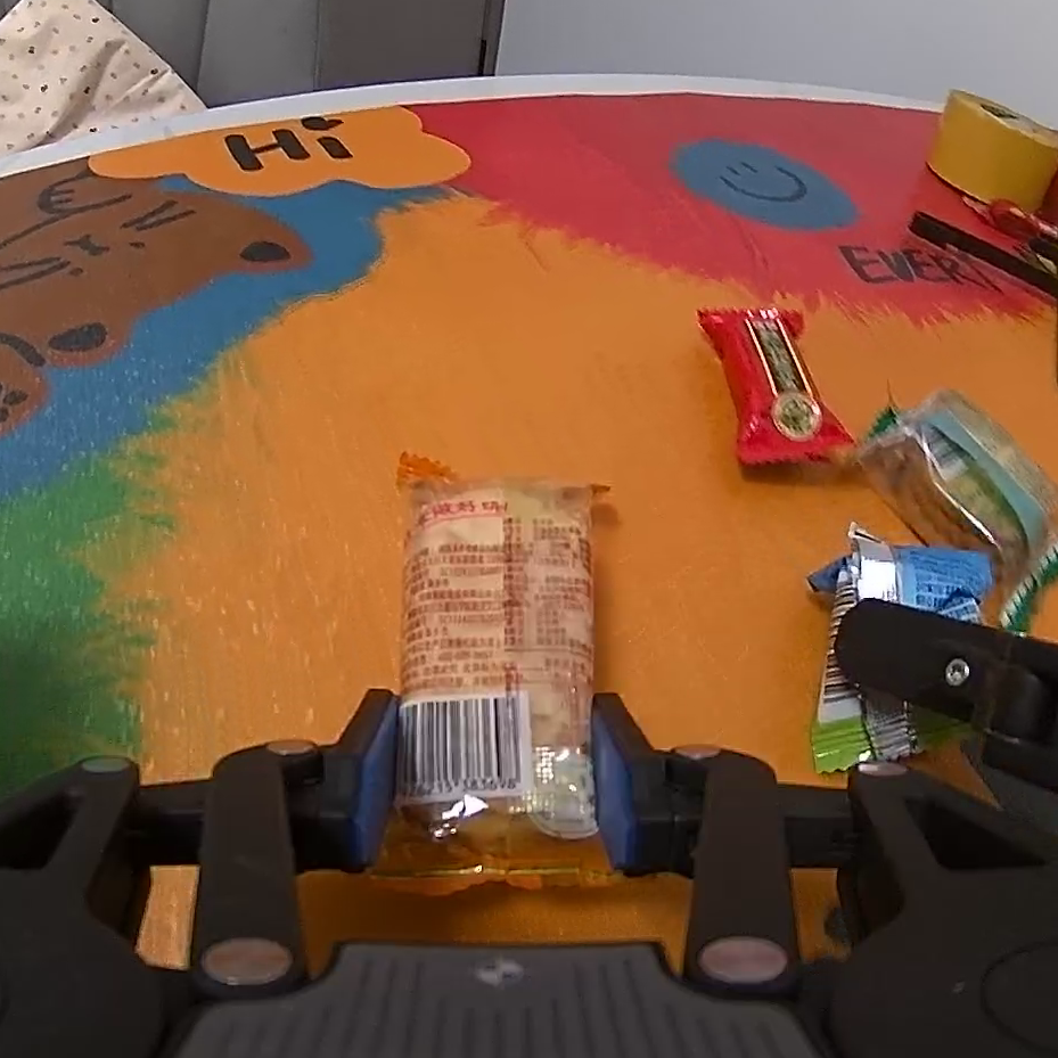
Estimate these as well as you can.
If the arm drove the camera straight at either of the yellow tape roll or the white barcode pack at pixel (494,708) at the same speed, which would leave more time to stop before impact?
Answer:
The yellow tape roll.
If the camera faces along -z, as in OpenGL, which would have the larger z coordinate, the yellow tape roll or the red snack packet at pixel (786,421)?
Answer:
The red snack packet.
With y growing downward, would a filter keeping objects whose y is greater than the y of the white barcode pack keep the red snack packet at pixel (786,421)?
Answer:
No.
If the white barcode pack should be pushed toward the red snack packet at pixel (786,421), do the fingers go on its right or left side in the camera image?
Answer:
Left.
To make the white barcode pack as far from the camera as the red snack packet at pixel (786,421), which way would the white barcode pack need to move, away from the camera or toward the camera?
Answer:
Away from the camera.
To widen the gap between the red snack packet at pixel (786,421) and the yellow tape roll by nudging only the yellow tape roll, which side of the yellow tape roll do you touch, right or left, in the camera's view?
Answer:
Left.
